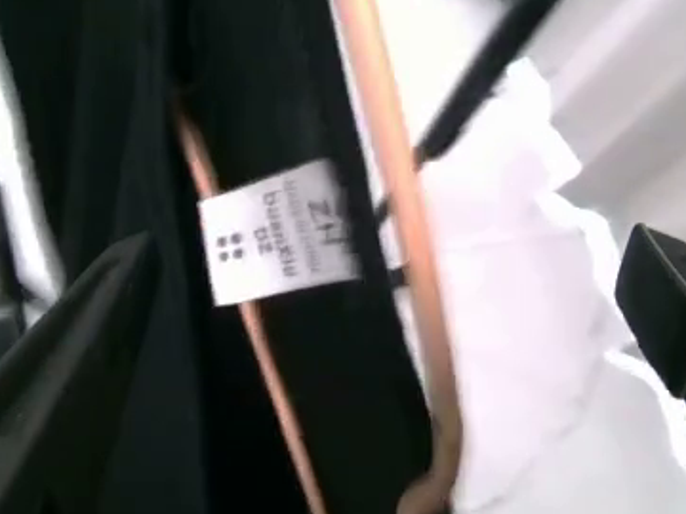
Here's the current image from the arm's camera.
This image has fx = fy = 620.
<question>Estimate how far from the lens the spot at pixel (498, 200) is. [metres] Roughly is fine.</question>
<answer>1.4 m.</answer>
<question>Is the spot at pixel (481, 469) or is the spot at pixel (559, 56) the farther one from the camera?</question>
<answer>The spot at pixel (559, 56).</answer>
<question>between the spot at pixel (629, 486) and the spot at pixel (599, 273) which is further from camera</question>
<answer>The spot at pixel (599, 273).</answer>
<question>Depth of the spot at pixel (601, 303) from the viewer? [metres] Roughly is fine.</question>
<answer>1.4 m.</answer>
<question>Depth estimate for the spot at pixel (479, 141), please. [metres] Roughly is fine.</question>
<answer>1.5 m.</answer>
